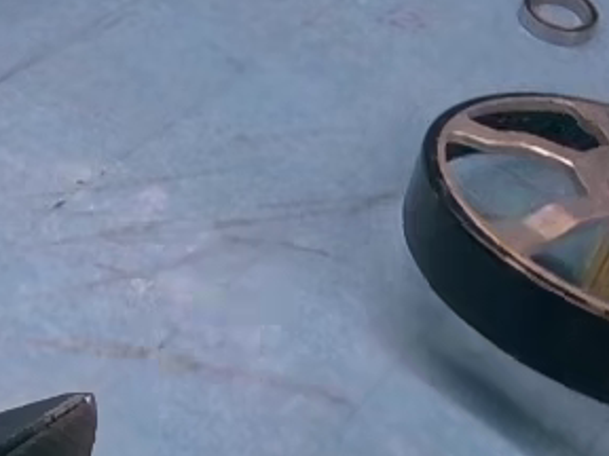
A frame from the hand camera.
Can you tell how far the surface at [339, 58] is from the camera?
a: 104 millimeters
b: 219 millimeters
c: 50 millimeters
b
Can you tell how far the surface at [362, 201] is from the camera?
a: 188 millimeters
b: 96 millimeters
a
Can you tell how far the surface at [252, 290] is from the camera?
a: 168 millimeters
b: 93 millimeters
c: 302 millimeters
a
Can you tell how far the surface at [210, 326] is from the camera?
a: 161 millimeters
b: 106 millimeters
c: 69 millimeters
a
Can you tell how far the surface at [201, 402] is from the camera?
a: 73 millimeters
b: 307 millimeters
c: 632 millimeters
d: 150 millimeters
d
